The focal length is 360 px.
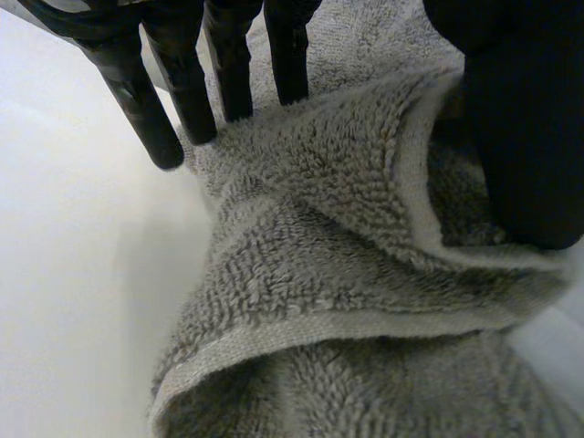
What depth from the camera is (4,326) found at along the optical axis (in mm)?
217

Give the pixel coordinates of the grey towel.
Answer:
(347, 275)
